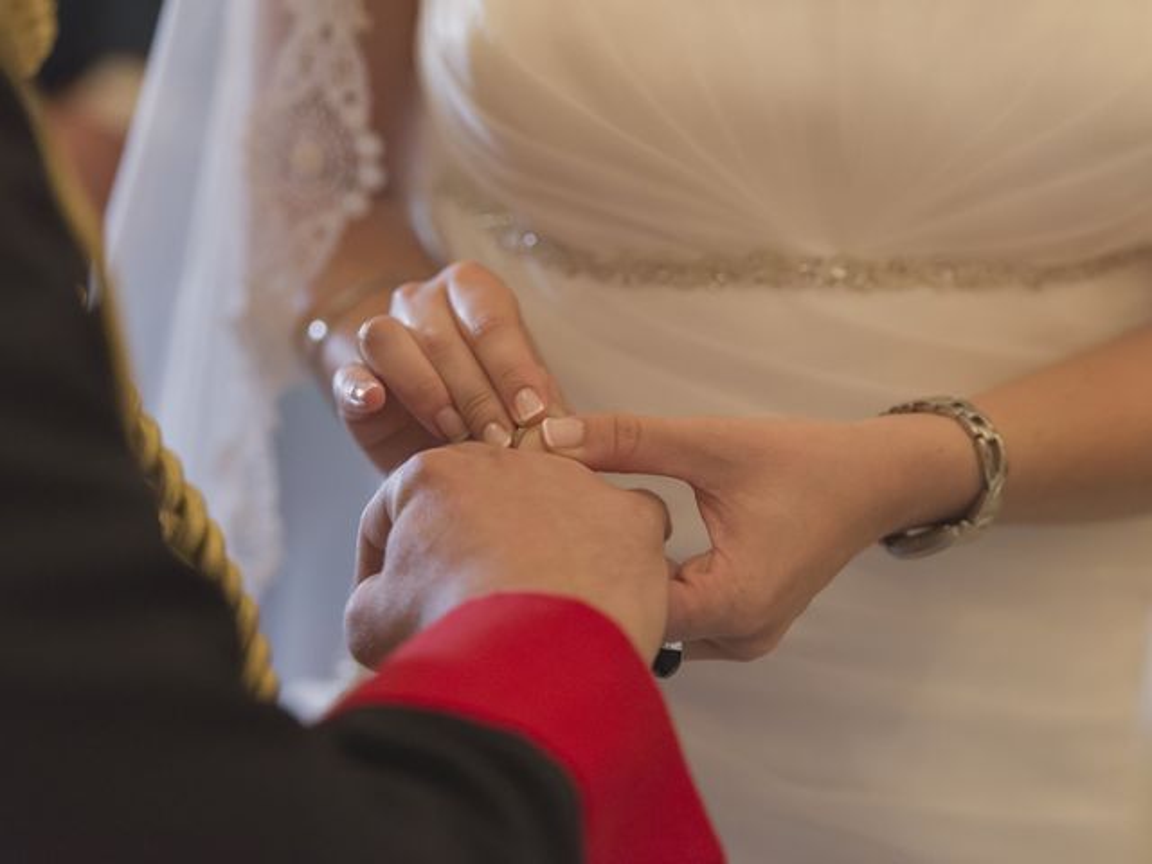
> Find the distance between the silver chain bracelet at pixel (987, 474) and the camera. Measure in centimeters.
90.1cm.
